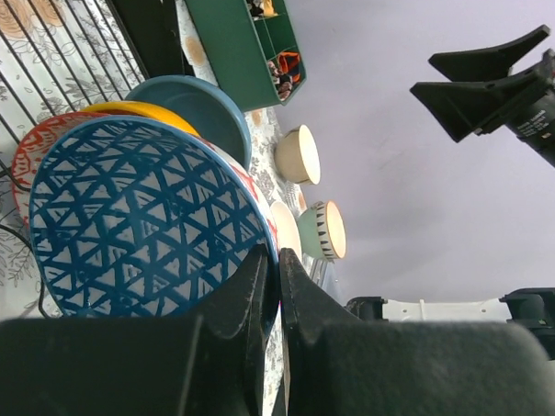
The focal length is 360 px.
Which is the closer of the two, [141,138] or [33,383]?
[33,383]

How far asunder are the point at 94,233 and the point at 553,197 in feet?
2.820

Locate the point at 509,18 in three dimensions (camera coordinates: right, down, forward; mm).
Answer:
(400, -326, 616)

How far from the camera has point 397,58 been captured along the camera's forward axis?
684 millimetres

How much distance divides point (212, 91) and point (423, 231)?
0.702m

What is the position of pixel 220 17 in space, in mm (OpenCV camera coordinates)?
(-76, -252, 476)

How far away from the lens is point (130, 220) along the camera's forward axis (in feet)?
0.606

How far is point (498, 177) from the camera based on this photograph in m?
0.740

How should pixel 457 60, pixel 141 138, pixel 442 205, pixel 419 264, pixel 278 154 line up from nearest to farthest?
pixel 141 138 → pixel 457 60 → pixel 278 154 → pixel 442 205 → pixel 419 264

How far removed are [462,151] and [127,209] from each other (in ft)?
2.373

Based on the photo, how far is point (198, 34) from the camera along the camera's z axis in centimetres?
49.7

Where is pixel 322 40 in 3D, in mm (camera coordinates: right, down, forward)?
(87, -326, 700)

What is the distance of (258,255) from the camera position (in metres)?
0.128

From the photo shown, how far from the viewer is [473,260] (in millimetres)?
839

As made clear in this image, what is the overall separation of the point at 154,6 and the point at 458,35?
1.855 ft

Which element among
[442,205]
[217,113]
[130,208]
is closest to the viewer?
[130,208]

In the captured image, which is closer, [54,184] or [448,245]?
[54,184]

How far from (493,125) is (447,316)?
0.331m

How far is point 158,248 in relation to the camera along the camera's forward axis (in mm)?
188

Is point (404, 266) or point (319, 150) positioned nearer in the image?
point (319, 150)

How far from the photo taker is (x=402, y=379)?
1.20 inches

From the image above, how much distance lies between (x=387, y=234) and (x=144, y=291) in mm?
753

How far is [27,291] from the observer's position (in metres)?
0.226
